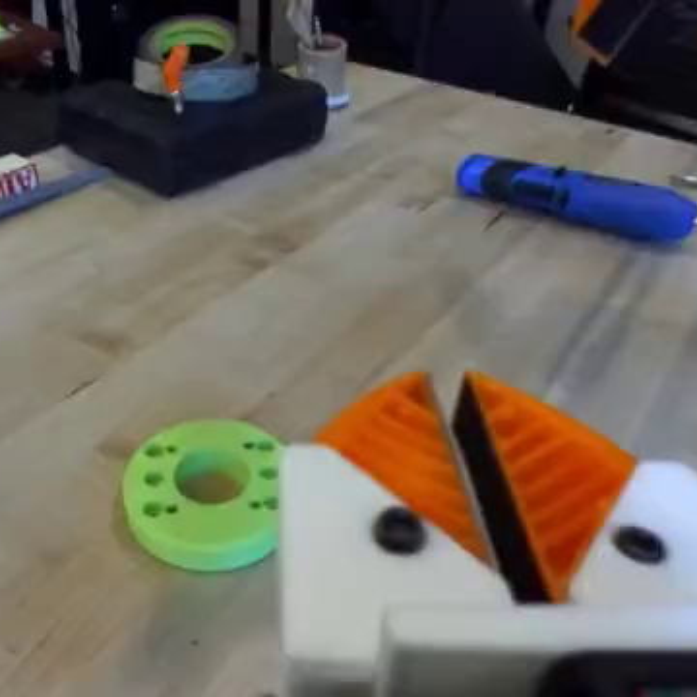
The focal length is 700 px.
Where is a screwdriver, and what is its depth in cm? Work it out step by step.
Location: (579, 198)
Edges: (455, 175), (696, 222)
Span in the image = sqrt((696 - 455)^2 + (222 - 175)^2) = 246 px
Real span ≈ 20.6 cm
Depth = focal length * real span / span in the image = 700 * 20.6 / 246 = 58.6 cm
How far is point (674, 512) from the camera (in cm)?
11.4
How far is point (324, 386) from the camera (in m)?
0.444
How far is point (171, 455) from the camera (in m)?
0.363
